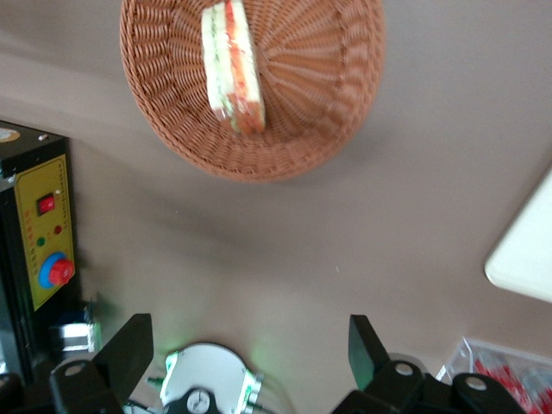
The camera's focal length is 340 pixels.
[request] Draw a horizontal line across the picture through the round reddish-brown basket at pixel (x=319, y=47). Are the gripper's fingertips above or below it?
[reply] below
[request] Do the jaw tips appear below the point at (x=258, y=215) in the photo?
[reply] yes
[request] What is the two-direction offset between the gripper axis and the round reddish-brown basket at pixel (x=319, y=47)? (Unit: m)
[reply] right by 0.063 metres, up by 0.206 metres
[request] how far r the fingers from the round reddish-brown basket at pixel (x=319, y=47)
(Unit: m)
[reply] 0.346 metres
